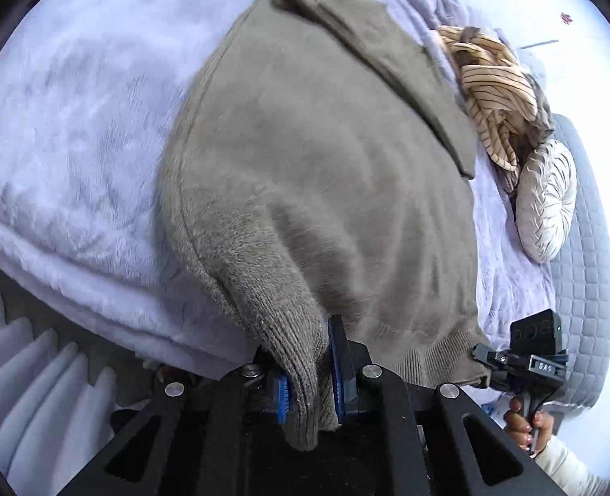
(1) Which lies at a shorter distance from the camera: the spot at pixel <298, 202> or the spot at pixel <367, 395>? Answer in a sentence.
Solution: The spot at pixel <367, 395> is nearer the lens.
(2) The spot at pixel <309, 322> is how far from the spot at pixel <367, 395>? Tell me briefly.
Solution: About 3.7 centimetres.
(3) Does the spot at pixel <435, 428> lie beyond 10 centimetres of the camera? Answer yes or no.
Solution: no
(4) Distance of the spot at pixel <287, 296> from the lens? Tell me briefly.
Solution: Maybe 9.5 centimetres.
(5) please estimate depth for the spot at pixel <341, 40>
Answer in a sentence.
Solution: That's 20.3 centimetres.
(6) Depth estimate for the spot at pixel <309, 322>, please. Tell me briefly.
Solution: Depth: 9.6 centimetres.
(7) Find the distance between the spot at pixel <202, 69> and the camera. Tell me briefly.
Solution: Roughly 11.0 centimetres.
